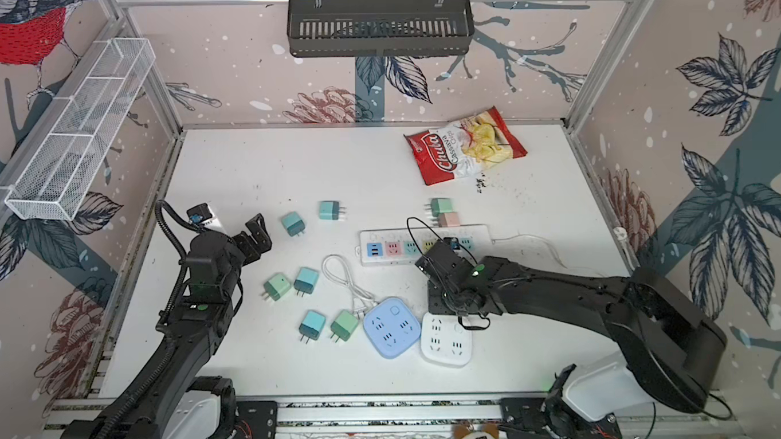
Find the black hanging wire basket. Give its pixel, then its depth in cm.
(319, 26), 95.6 cm
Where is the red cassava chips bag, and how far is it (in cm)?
(456, 149), 112.2 cm
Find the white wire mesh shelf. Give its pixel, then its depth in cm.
(51, 186), 71.0 cm
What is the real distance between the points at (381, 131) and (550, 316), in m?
0.794
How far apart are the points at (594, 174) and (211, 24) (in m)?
1.108
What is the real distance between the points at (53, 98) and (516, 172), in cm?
105.8
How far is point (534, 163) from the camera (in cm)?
114.6
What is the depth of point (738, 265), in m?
0.717
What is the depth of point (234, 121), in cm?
126.3
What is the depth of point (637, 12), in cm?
96.8
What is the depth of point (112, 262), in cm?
98.0
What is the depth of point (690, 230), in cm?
81.8
